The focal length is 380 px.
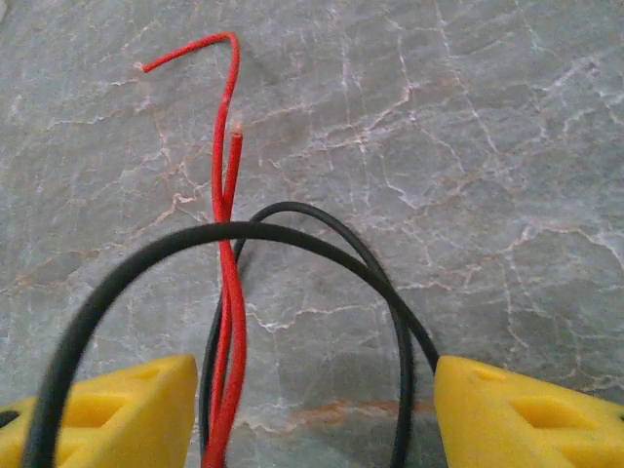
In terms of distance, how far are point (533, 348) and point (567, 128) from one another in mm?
58

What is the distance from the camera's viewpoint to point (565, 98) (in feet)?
0.333

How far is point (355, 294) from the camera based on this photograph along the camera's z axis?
11.7 cm

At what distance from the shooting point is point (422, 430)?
0.324ft

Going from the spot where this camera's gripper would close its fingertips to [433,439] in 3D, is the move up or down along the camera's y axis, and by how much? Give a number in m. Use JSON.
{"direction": "down", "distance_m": 0.018}

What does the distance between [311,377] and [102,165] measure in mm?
162

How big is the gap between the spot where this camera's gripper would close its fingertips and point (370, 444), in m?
0.030

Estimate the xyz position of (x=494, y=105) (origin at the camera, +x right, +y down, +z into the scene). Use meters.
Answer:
(0.052, -0.036, 0.110)

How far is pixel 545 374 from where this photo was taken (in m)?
0.089

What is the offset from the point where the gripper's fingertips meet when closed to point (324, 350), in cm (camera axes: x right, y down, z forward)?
(0.2, 0.2, 2.4)

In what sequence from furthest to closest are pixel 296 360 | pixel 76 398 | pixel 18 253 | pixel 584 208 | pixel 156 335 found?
1. pixel 18 253
2. pixel 156 335
3. pixel 296 360
4. pixel 584 208
5. pixel 76 398

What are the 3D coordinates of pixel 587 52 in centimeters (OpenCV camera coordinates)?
(7.3, -4.8, 10.2)

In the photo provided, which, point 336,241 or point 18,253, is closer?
point 336,241

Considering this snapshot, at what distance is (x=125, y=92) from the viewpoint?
0.684 ft

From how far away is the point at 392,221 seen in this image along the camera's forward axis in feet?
0.382

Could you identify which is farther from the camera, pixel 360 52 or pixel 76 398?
pixel 360 52

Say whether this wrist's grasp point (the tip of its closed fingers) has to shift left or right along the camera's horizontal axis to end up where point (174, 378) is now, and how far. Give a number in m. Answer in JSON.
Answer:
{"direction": "left", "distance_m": 0.030}

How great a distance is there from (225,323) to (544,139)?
0.371 feet

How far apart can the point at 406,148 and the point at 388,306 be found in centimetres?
4.9

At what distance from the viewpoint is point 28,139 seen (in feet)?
0.829

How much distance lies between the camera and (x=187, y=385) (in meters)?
0.087

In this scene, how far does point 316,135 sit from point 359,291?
59mm

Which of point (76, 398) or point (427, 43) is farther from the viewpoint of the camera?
point (427, 43)

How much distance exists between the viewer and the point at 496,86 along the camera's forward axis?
111 millimetres

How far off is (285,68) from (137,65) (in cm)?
10.5

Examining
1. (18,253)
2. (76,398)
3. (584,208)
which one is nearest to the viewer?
(76,398)

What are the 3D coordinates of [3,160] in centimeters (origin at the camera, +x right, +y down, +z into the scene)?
(-21.9, -4.9, 26.5)
